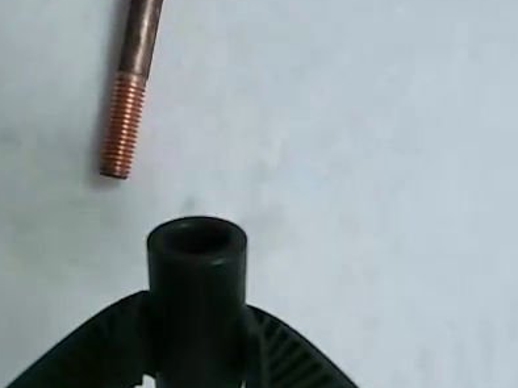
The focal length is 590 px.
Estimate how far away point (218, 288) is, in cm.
11.8
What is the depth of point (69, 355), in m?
0.112
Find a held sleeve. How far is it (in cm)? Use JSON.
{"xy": [199, 265], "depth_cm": 11.5}
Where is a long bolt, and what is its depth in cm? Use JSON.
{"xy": [137, 55], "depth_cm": 17.1}
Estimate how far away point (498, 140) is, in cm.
19.1
